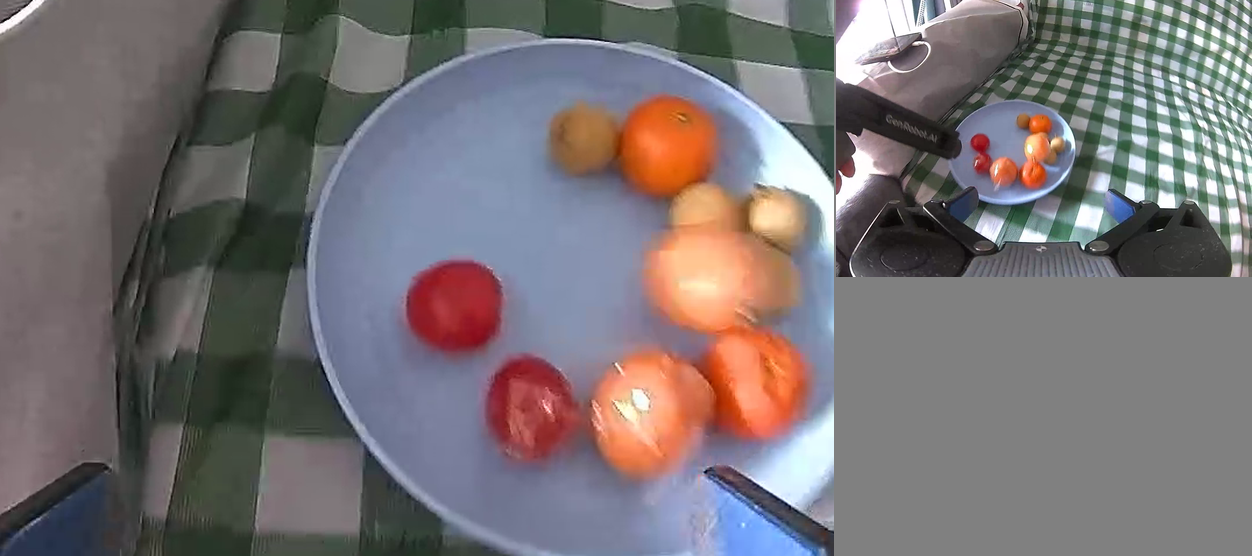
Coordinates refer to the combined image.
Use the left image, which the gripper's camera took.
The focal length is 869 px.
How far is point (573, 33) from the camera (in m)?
0.35
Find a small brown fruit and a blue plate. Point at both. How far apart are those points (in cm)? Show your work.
Small brown fruit: at (582, 138), depth ~ 30.8 cm
Blue plate: at (389, 454), depth ~ 24.6 cm
Gap across the image ~ 12.1 cm
Depth gap = 30.8 - 24.6 = 6.2 cm
Distance = sqrt(gap across the image**2 + depth gap**2) = sqrt(12.1**2 + 6.2**2) = 13.6 cm
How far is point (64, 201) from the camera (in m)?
0.20
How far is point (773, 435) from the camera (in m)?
0.26
